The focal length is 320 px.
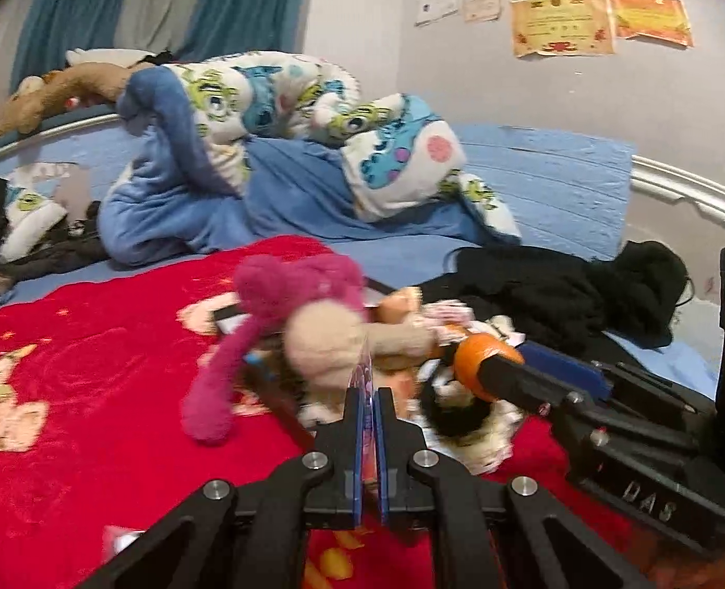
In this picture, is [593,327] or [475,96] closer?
[593,327]

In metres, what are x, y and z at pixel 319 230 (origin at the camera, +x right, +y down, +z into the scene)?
(-0.111, -0.166, 0.811)

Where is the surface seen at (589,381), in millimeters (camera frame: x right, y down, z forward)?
(113, 41, 125)

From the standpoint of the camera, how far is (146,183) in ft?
2.005

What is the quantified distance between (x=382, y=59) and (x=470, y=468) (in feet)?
5.099

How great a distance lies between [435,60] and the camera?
1.036 metres

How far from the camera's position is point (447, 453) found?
0.566ft

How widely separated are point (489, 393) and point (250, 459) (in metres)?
0.178

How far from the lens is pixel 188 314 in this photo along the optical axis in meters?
0.411

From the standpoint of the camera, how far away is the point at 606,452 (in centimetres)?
6.4

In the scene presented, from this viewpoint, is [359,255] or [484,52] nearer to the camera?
[359,255]

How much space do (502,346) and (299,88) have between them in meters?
1.088

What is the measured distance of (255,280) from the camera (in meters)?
0.191

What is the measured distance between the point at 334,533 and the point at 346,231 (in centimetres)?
76.1

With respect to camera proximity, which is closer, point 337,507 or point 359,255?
point 337,507

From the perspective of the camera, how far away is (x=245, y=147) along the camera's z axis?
30.75 inches

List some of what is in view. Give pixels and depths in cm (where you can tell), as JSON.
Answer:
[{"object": "thin clear plastic card sleeve", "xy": [365, 373]}, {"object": "tangerine", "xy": [471, 360], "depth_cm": 14.3}, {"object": "crumpled blue monster-print quilt", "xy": [270, 153], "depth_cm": 80.3}, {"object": "red bear-print blanket", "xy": [79, 398]}]

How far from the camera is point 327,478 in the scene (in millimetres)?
72
